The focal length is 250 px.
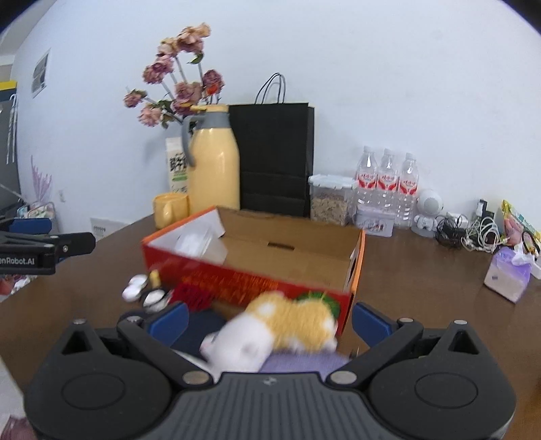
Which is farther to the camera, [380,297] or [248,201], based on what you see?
[248,201]

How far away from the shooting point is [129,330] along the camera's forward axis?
7.5 centimetres

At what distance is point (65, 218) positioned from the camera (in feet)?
4.32

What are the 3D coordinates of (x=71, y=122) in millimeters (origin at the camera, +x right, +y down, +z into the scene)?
(-1173, -718, 998)

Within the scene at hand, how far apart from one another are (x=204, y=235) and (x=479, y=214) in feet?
2.53

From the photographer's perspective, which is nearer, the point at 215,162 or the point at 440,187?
the point at 215,162

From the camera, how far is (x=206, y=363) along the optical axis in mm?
232

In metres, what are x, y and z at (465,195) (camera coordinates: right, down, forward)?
(0.607, -0.155, 0.605)

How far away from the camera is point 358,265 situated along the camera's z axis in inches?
12.60

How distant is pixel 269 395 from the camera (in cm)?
5.0

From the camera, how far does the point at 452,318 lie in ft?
1.02

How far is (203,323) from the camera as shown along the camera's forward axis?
275 millimetres

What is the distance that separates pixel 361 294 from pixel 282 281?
0.541ft

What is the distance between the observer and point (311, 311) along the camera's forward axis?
24.4 centimetres

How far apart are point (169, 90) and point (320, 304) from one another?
3.090ft

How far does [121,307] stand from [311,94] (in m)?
0.72

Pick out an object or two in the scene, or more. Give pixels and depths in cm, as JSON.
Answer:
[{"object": "blurred yellow-and-white plush toy", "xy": [280, 330], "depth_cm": 24.0}, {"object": "purple cloth", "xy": [304, 364], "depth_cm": 23.1}]
